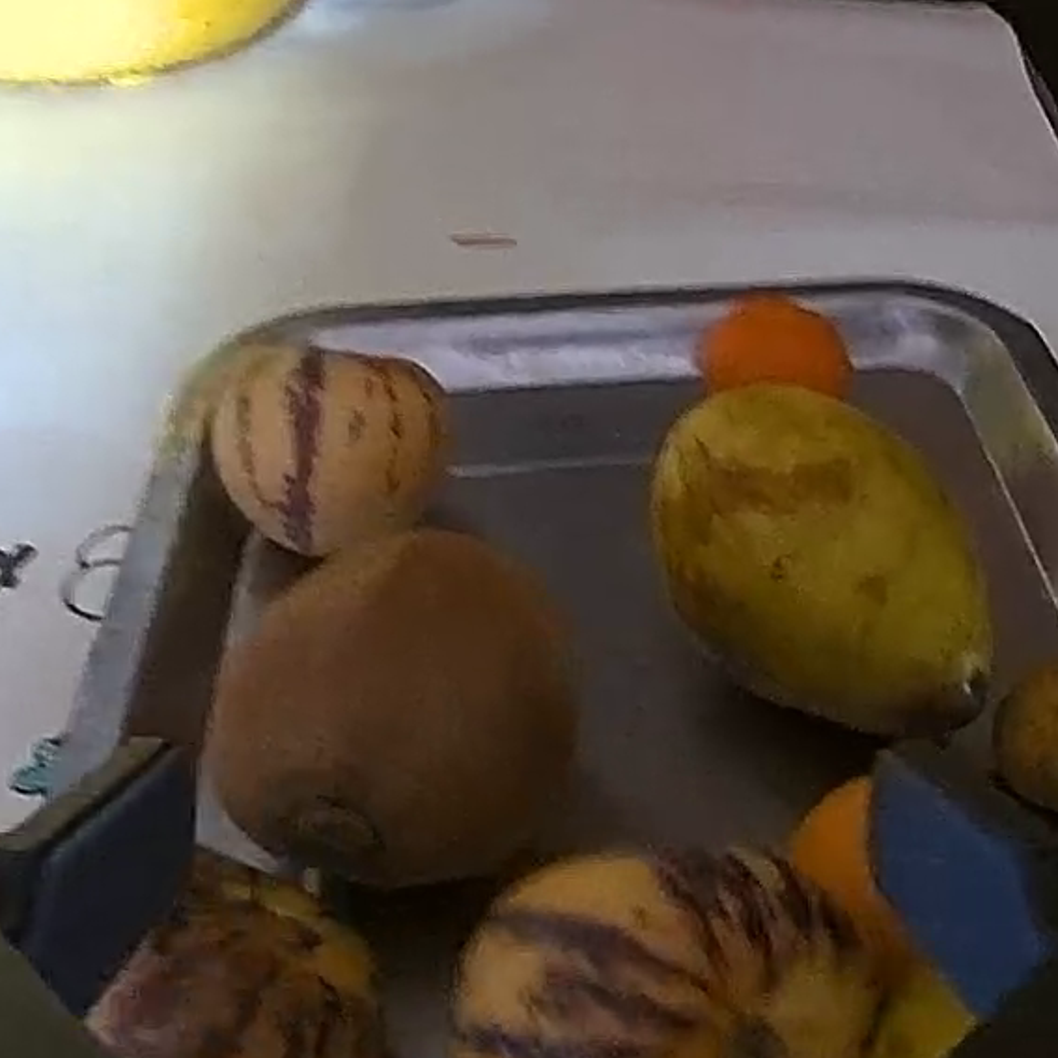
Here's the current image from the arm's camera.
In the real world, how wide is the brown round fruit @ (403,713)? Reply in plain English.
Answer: That'd be about 53 millimetres.
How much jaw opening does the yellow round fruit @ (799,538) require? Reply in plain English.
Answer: Roughly 60 millimetres.
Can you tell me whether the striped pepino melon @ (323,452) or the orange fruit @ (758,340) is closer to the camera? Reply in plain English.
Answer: Looks like the striped pepino melon.
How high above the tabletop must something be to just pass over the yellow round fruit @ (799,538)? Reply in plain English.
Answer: Its top is 53 millimetres up.
